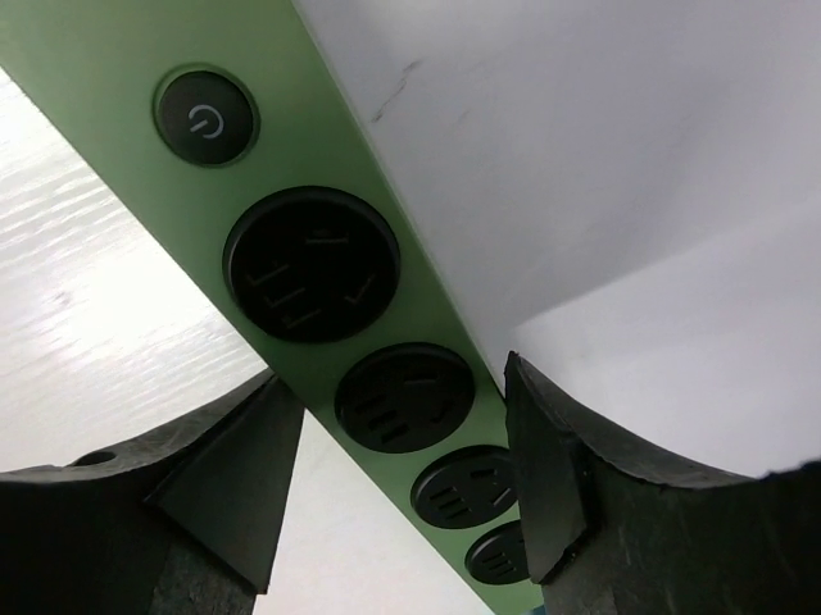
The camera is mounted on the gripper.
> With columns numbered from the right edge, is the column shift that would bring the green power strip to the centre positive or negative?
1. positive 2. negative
2
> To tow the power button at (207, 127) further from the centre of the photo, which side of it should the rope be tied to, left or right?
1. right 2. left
2
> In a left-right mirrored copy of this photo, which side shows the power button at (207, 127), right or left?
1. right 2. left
1
